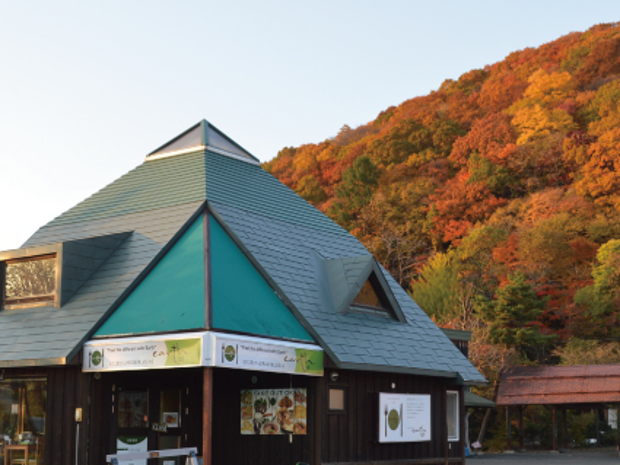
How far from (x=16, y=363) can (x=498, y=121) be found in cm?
5434

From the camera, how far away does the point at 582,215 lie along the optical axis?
2023 inches

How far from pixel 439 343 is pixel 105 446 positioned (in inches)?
314

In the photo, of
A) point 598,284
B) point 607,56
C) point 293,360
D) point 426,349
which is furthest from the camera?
point 607,56

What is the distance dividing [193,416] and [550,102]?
5470 cm

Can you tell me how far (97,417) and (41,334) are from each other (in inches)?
78.5

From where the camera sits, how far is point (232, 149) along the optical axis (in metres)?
21.9

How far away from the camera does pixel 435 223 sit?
193ft

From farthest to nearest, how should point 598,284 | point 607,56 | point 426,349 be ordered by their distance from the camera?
1. point 607,56
2. point 598,284
3. point 426,349

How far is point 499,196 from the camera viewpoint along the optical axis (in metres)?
60.2

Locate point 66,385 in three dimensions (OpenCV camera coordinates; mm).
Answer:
(-4597, 2912, 16973)

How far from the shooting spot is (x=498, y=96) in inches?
2900

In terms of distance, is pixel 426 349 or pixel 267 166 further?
pixel 267 166

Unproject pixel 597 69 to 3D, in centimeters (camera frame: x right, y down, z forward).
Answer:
(2461, -1403, 7164)

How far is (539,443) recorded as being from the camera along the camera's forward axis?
128 feet

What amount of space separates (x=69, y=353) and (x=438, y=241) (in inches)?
1747

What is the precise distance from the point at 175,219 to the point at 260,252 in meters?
2.02

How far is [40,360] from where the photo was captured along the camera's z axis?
16.5 meters

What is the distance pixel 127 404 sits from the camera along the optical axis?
58.7 ft

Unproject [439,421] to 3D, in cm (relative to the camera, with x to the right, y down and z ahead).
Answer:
(307, 449, 2019)

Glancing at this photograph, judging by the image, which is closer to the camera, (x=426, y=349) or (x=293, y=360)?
(x=293, y=360)

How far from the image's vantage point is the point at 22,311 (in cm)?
1877

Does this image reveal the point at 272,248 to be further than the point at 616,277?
No
